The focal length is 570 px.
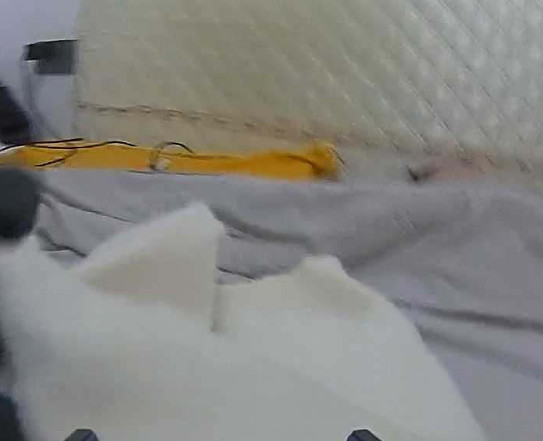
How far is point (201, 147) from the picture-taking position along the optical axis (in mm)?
1190

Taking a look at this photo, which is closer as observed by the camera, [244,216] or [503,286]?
[503,286]

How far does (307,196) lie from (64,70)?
0.904 meters

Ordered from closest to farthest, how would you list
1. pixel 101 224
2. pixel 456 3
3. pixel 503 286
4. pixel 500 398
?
1. pixel 500 398
2. pixel 503 286
3. pixel 101 224
4. pixel 456 3

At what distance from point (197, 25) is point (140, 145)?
0.291 meters

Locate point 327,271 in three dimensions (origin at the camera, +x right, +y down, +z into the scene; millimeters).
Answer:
(61, 54, 620)

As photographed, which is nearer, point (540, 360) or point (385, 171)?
point (540, 360)

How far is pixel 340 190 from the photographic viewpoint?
0.780 m

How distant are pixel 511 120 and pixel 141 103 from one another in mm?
763

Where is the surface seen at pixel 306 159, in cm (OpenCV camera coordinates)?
(6.5, -11.4, 106.3)

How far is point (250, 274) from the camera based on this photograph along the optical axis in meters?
0.741

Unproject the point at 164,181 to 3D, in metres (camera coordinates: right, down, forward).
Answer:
(-0.158, -0.061, 0.849)

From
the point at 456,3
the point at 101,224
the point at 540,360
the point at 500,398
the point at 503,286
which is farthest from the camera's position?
the point at 456,3

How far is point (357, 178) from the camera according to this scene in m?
1.090

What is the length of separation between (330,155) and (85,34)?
2.168ft

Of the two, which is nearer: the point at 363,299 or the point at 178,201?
the point at 363,299

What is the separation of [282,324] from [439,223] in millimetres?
315

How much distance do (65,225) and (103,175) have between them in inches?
4.96

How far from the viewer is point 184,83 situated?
1188 mm

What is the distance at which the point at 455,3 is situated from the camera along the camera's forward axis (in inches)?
39.20

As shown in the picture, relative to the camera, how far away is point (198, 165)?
42.08 inches

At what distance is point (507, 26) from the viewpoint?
967 millimetres

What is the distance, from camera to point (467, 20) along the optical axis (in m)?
0.992
